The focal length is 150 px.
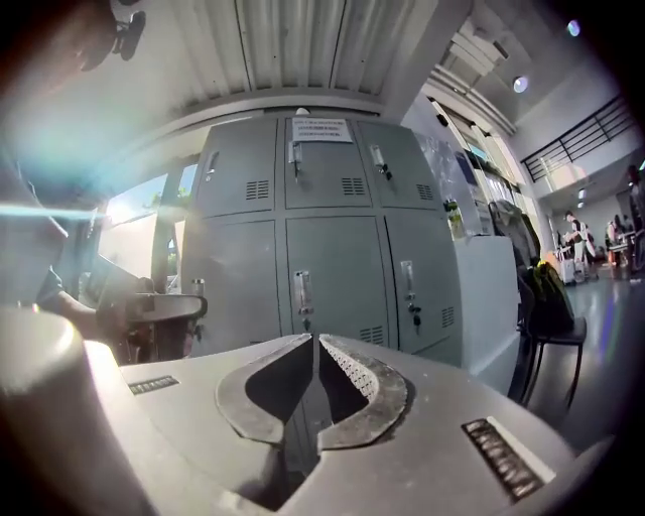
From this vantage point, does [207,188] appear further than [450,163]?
No

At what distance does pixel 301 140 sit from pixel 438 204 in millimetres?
558

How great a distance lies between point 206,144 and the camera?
0.431 m

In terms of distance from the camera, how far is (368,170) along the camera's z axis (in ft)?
1.525

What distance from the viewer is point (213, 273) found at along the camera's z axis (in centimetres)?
36.1

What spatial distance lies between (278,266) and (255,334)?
0.610 feet

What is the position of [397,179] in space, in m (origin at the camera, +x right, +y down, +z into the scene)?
(0.269, -0.268, 0.472)

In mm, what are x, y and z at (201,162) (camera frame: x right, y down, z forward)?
(-431, -335, 413)

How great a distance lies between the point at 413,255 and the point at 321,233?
0.291m

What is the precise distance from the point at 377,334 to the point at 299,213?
1.322ft

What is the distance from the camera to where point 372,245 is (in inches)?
16.50

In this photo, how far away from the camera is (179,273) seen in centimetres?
35.1

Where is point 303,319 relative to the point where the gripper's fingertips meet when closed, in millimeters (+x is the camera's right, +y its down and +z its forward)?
(-37, 110, 264)

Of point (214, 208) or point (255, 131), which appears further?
point (255, 131)

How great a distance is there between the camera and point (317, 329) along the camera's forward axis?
1.216 ft

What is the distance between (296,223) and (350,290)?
0.765 feet

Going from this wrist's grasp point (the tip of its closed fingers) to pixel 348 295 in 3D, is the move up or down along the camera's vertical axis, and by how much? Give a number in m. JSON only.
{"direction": "down", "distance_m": 0.052}

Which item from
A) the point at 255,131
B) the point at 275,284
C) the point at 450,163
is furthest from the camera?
the point at 450,163

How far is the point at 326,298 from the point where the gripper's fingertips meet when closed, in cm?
28.6

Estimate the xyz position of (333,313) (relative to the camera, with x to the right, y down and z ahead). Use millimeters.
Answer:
(31, 150, 382)

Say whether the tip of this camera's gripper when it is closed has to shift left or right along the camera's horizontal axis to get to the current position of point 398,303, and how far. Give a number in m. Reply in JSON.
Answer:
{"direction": "right", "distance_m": 0.231}

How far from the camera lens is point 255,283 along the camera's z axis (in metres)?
0.372

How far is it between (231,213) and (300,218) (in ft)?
0.668

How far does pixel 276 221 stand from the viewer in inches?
15.98

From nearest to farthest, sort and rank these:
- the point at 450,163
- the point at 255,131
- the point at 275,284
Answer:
the point at 275,284 → the point at 255,131 → the point at 450,163

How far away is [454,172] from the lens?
2.019ft

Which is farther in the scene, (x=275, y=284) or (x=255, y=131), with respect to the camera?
(x=255, y=131)
